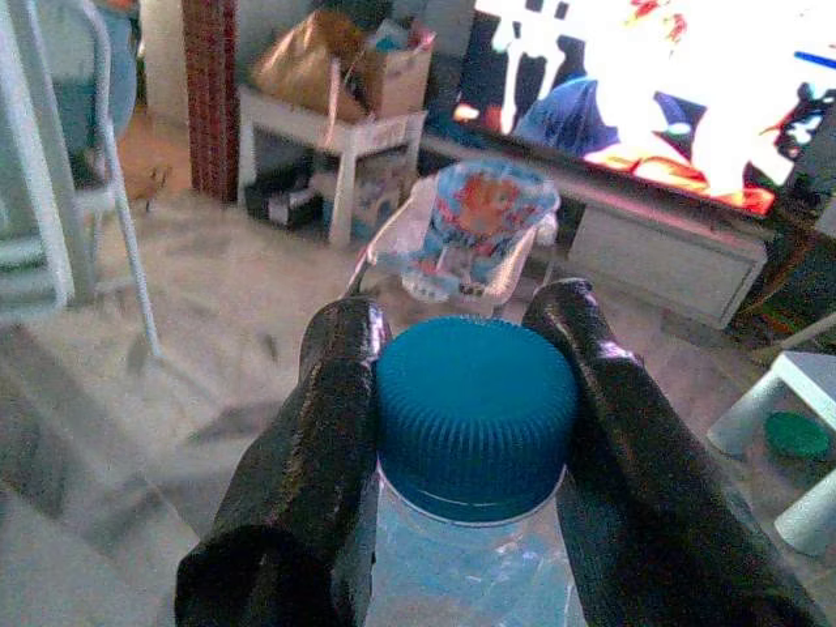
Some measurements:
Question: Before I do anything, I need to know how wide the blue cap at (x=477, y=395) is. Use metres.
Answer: Around 0.027 m

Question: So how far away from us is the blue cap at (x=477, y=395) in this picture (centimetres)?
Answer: Around 7.3 cm

